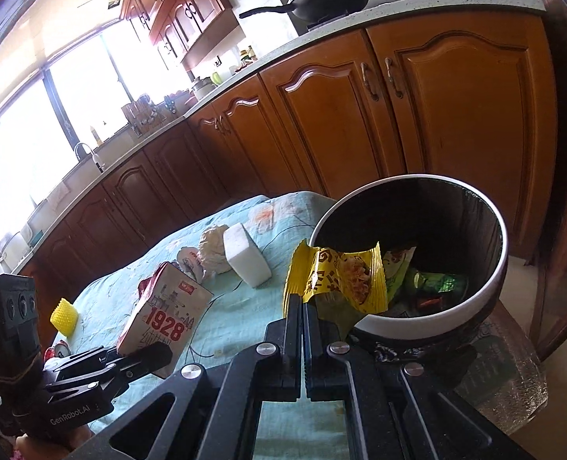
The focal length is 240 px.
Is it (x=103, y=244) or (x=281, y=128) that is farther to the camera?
(x=103, y=244)

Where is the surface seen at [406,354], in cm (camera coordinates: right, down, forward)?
(9.1, 9.3, 14.6)

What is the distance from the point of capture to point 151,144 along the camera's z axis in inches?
50.50

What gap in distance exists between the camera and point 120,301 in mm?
391

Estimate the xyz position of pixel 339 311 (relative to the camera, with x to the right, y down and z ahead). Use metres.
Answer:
(0.029, 0.042, 0.117)

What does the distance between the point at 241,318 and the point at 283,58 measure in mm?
733

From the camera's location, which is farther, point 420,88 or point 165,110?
point 165,110

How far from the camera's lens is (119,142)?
1.459 metres

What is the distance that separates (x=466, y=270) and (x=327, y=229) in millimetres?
183

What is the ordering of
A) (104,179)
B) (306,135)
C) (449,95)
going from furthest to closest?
(104,179) → (306,135) → (449,95)

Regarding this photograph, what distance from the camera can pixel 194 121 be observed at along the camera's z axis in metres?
1.304

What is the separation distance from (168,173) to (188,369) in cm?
155.9

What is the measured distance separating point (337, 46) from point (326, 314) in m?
0.639

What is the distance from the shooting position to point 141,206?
133.1 centimetres

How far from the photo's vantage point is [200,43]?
1235 mm

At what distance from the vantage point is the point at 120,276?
488 mm

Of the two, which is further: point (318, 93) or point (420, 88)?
point (318, 93)

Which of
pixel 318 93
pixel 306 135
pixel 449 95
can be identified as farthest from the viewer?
pixel 306 135

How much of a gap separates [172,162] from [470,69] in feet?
5.075

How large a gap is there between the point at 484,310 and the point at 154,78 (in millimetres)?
2439

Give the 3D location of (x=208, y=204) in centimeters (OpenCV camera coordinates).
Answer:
(-52.2, -18.0, 161.2)

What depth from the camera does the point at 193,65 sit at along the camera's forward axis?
1697mm

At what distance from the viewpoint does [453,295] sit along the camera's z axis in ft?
0.716
